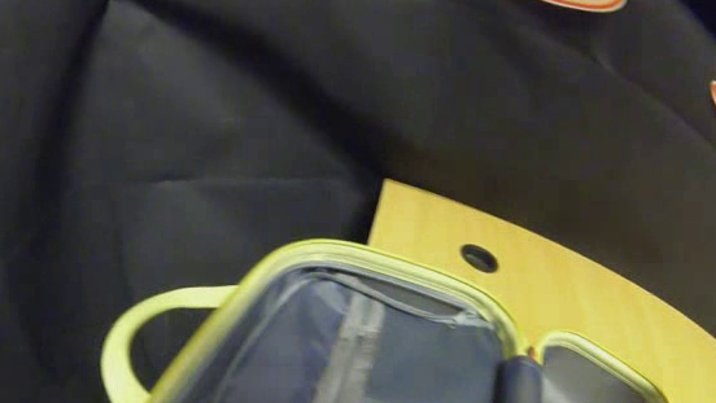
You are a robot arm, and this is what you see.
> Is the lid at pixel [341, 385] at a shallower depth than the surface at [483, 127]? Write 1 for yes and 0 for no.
1
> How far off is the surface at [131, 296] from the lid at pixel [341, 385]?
Approximately 20.0 in.
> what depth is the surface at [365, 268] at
13.8 in.
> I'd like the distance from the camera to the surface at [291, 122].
About 23.8 in.
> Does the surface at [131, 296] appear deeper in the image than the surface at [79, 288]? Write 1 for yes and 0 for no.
1
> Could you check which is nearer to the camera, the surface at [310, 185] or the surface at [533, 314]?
The surface at [533, 314], it seems.
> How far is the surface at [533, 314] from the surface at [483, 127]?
About 11.4 in.
